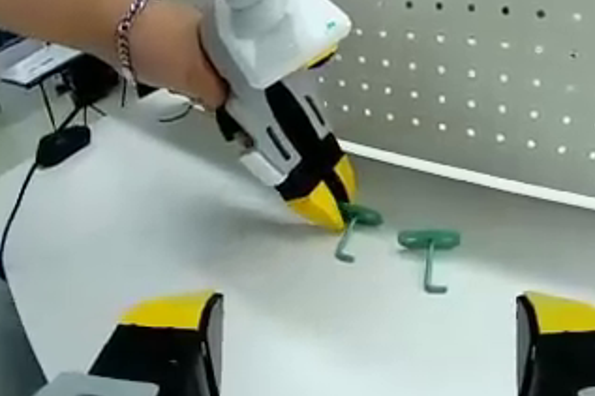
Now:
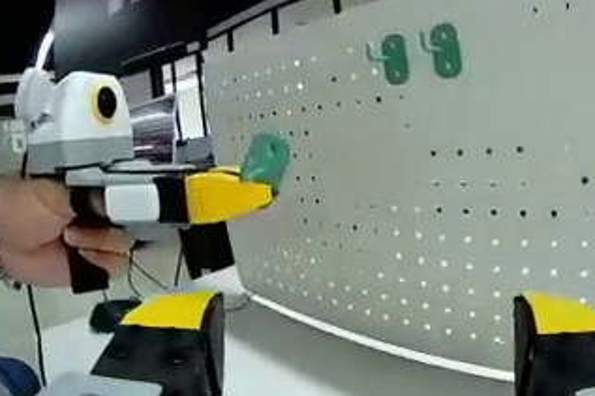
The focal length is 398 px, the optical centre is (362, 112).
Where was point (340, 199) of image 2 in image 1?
out of view
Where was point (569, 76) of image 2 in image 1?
out of view
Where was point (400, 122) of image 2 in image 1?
out of view
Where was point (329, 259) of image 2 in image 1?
hidden
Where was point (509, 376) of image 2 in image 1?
[458, 175]
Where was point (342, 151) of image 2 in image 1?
out of view
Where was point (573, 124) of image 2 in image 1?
out of view
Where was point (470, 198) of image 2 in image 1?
out of view
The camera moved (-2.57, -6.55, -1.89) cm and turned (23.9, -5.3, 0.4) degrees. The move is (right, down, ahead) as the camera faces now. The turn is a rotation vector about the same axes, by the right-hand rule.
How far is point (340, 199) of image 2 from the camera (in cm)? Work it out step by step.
In image 1: out of view, so can't triangulate
Depth ≈ 41.6 cm
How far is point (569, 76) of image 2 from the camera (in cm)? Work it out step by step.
In image 1: out of view, so can't triangulate
Depth ≈ 26.2 cm
